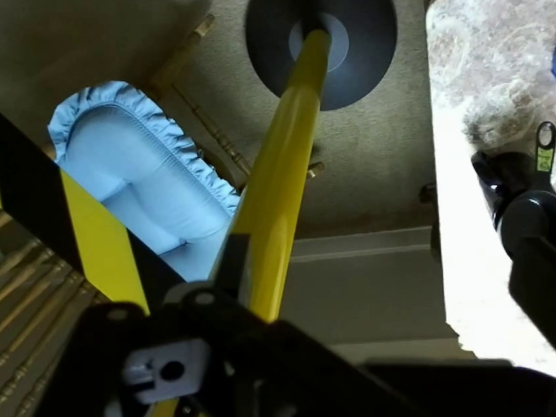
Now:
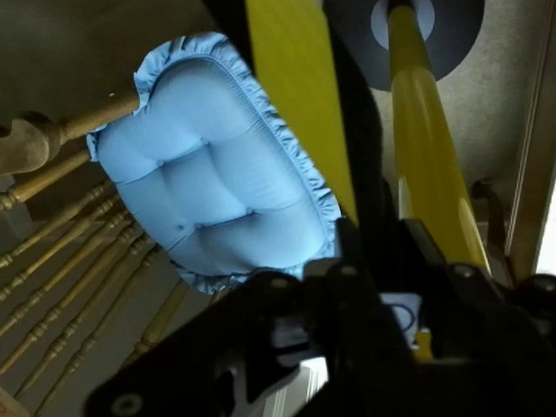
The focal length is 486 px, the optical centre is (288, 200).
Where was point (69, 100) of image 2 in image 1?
hidden
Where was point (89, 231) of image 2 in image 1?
[35, 276]
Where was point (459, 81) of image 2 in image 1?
[387, 93]
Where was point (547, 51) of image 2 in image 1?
hidden
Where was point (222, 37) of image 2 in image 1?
[122, 84]
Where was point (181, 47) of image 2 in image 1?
[87, 98]
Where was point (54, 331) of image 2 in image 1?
[4, 375]
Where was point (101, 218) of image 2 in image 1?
[47, 262]
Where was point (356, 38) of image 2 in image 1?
[279, 64]
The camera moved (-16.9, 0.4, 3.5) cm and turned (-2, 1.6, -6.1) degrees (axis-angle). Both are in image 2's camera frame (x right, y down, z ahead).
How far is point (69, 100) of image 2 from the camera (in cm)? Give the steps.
In image 1: hidden, so can't triangulate
Depth by eye ≈ 135.1 cm
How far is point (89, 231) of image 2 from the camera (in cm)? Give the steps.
In image 1: (35, 276)
Lens distortion: small
Without the rotation = (35, 276) rotated by (2, -1.6, 6.1) degrees = (13, 231)
Disparity in x = 13 − 89 = -76 px
Pixels from centre = 13 − 288 = -275 px
Depth = (focal length × move right − pixels from centre × move ahead) / disparity = (486 × (-16.9) − (-275) × 3.5) / (-76) = (-8213.4 − (-962.5)) / (-76) = -7250.9 / (-76) = 95.4 cm
